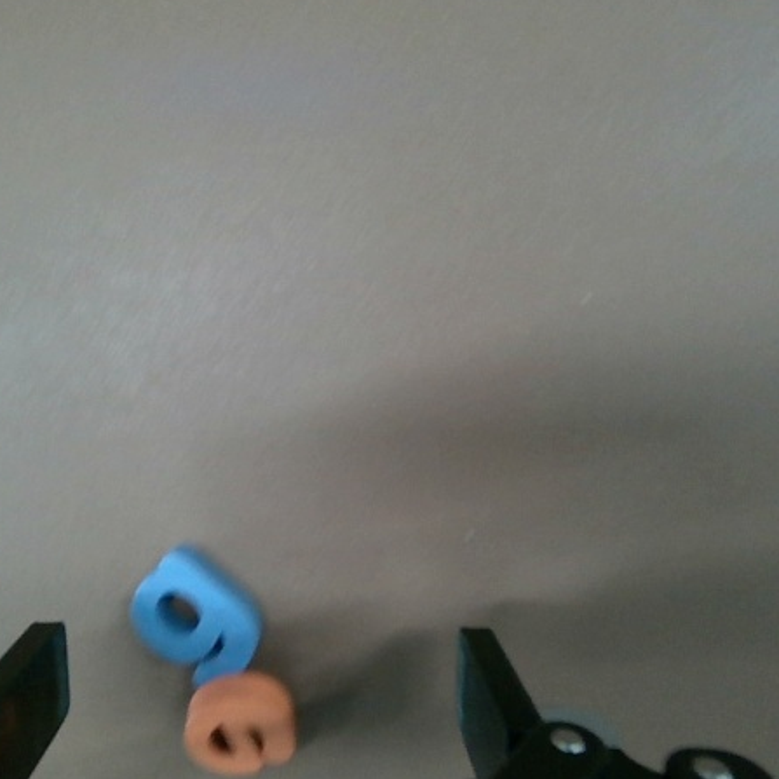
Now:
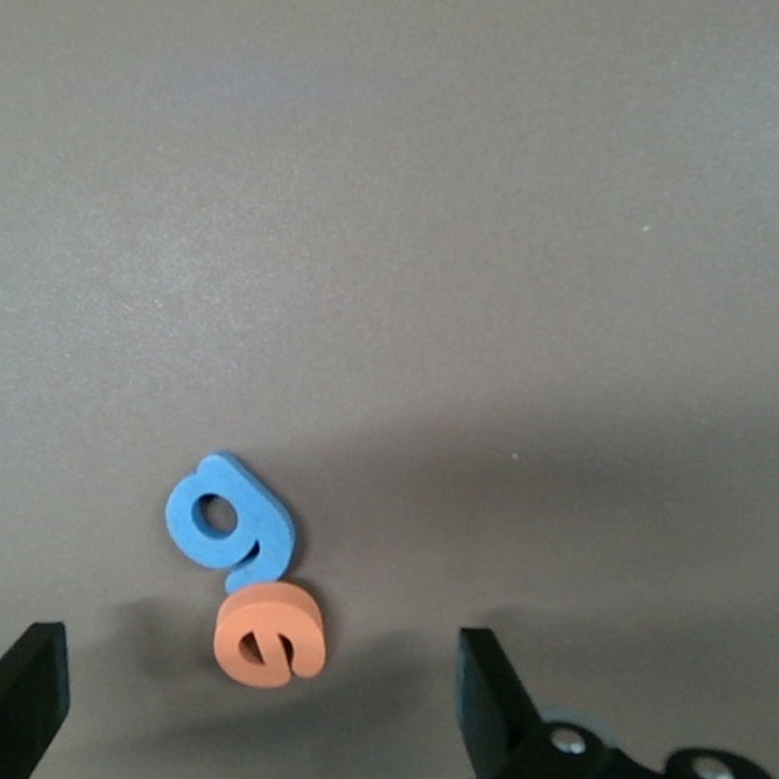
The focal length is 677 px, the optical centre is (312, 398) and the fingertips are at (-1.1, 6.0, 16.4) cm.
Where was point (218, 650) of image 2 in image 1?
[188, 745]
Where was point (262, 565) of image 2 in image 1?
[228, 656]
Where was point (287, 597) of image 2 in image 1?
[252, 691]
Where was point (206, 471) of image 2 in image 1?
[166, 571]
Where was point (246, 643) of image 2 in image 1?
[215, 738]
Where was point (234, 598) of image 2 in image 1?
[201, 693]
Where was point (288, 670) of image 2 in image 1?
[259, 759]
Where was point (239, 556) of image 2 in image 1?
[204, 650]
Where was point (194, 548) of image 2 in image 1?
[159, 645]
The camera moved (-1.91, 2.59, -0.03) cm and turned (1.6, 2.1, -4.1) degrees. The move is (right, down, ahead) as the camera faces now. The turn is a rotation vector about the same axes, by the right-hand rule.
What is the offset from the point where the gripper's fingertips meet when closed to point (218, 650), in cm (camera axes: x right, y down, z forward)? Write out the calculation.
In image 1: (188, 745)
Lens distortion: small
Without the rotation = (188, 745) rotated by (-1.6, -2.1, 4.1) degrees = (134, 761)
Parallax in y = 761 - 650 = 111 px
Pixels from centre = 761 - 398 = 363 px
Depth = (focal length * move down - pixels from centre * move ahead) / parallax = (677 * 2.59 - 363 * (-0.03)) / 111 = (1753.43 - (-10.89)) / 111 = 1764.32 / 111 = 15.9 cm
Right of the camera = (x - centre x) * depth / focal length = (218 - 312) * 15.9 / 677 = -2.2 cm
Down from the camera = (y - centre y) * depth / focal length = (650 - 398) * 15.9 / 677 = 5.9 cm
Offset = (right, down, depth) - fingertips = (-2.2, 5.9, 15.9) - (-1.1, 6.0, 16.4) = (-1.1, -0.1, -0.5) cm
Would the fingertips close on that exact spot? yes
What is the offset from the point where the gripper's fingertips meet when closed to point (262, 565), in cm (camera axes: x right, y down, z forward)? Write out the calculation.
In image 1: (228, 656)
Lens distortion: small
Without the rotation = (228, 656) rotated by (-1.6, -2.1, 4.1) degrees = (182, 672)
Parallax in y = 672 - 565 = 107 px
Pixels from centre = 672 - 398 = 274 px
Depth = (focal length * move down - pixels from centre * move ahead) / parallax = (677 * 2.59 - 274 * (-0.03)) / 107 = (1753.43 - (-8.22)) / 107 = 1761.65 / 107 = 16.5 cm
Right of the camera = (x - centre x) * depth / focal length = (262 - 312) * 16.5 / 677 = -1.2 cm
Down from the camera = (y - centre y) * depth / focal length = (565 - 398) * 16.5 / 677 = 4.1 cm
Offset = (right, down, depth) - fingertips = (-1.2, 4.1, 16.5) - (-1.1, 6.0, 16.4) = (-0.1, -1.9, 0.1) cm
Would the fingertips close on that exact spot? no
